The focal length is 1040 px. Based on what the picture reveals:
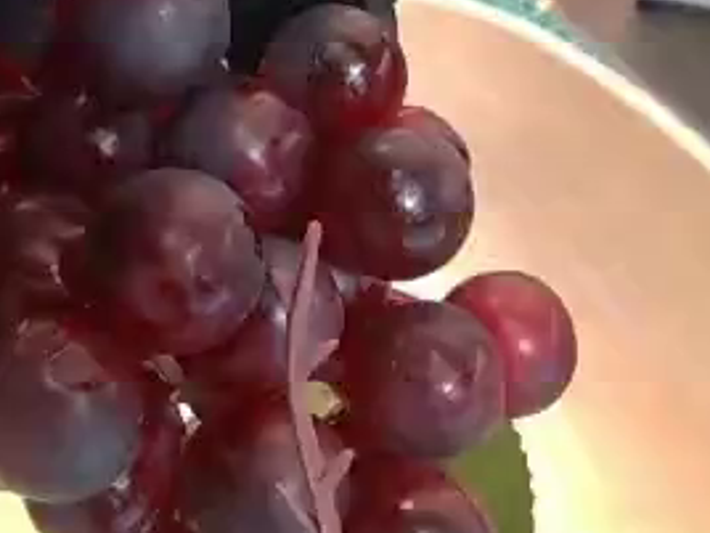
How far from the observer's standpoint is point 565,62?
0.268 m

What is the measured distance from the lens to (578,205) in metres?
0.263

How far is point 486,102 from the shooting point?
0.282 metres

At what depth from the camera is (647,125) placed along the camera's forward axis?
0.826 feet

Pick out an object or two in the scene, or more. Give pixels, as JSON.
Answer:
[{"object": "grapes", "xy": [231, 343]}]

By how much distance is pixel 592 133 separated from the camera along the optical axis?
0.262 m

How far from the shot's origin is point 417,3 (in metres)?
0.290
